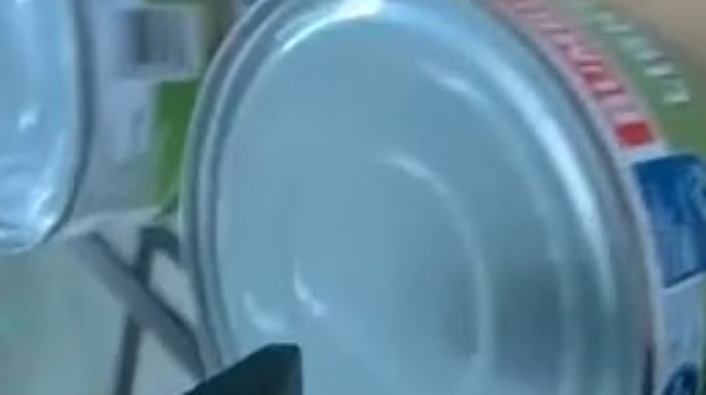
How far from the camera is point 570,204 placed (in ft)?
0.365

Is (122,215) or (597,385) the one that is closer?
(597,385)

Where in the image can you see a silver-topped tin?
[457,272]

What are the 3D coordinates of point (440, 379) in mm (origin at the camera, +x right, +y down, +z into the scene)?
(13, 27, 131)

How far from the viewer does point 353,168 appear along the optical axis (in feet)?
0.448

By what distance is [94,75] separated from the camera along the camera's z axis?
0.164m

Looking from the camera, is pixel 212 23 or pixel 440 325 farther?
pixel 212 23

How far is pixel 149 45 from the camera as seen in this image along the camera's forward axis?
16.9 centimetres

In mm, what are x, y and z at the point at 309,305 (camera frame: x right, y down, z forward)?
(-7, 18, 148)

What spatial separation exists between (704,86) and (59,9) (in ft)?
0.365

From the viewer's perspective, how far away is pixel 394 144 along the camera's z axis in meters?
0.130

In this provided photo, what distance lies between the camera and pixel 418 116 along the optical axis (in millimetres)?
125

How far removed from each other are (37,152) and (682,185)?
121 millimetres

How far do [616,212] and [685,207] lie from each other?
1.4cm

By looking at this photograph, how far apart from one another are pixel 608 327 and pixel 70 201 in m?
0.108

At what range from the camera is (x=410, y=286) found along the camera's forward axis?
0.132 m

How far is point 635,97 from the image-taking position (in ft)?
0.394
